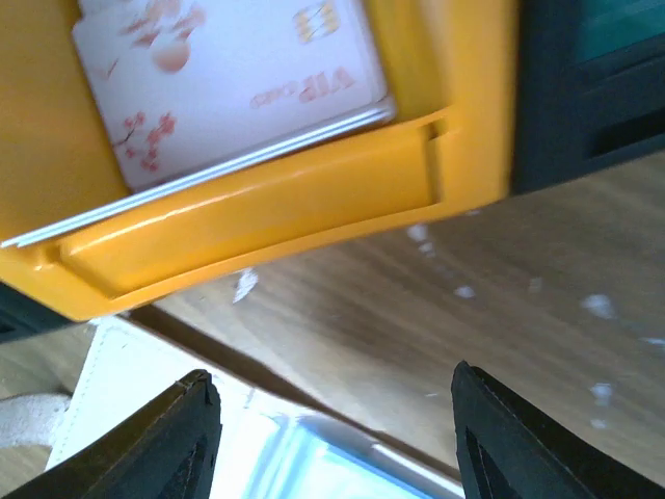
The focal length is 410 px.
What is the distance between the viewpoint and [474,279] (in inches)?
4.94

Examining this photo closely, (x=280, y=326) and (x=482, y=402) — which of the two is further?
(x=280, y=326)

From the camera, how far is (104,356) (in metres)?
0.149

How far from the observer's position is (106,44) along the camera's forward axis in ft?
0.421

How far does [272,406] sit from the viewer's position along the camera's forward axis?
13.2cm

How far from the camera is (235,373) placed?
0.141 meters

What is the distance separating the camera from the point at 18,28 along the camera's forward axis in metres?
0.113

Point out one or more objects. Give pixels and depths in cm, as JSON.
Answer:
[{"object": "orange tray", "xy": [281, 213], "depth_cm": 9.2}]

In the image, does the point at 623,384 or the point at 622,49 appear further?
the point at 623,384

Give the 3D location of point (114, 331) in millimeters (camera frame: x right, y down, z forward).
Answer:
(-80, 29, 148)

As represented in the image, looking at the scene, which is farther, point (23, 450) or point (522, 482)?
point (23, 450)

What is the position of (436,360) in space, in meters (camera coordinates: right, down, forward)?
(0.033, 0.034, 0.128)

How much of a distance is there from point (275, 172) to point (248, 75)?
0.176ft

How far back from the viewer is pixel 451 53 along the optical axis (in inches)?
2.76

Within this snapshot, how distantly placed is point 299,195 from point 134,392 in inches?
4.26

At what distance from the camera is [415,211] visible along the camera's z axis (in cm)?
9.5
